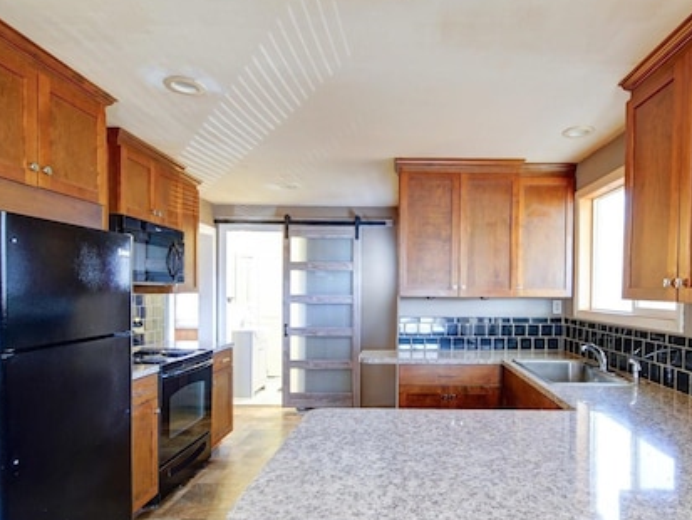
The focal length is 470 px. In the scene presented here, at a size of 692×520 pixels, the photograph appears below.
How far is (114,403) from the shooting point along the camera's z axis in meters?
2.23

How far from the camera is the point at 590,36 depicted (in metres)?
1.53

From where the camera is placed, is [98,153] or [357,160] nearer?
[98,153]

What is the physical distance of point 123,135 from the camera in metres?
2.83

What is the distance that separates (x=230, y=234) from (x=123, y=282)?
10.2 ft

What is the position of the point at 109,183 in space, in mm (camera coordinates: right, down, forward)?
(-1262, -400, 2828)

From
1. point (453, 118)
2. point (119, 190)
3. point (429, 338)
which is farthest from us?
point (429, 338)

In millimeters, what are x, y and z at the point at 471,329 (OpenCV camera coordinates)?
(958, 528, 3397)

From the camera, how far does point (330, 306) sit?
5121mm

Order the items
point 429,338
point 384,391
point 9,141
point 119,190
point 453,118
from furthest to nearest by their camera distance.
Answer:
point 384,391 > point 429,338 > point 119,190 > point 453,118 > point 9,141

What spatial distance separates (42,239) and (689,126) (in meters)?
2.23

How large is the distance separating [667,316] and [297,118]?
2.03m

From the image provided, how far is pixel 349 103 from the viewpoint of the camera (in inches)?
87.2

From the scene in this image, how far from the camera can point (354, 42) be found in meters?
1.68

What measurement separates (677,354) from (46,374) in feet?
8.21

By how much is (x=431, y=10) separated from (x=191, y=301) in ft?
13.6

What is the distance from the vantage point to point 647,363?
2067 millimetres

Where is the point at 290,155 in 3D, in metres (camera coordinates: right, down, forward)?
(-0.32, -0.65, 3.11)

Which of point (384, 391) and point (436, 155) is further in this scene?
point (384, 391)

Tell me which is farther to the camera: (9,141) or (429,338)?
(429,338)

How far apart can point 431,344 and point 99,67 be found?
8.22 ft

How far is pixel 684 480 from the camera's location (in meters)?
0.93

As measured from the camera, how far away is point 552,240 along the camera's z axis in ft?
10.1
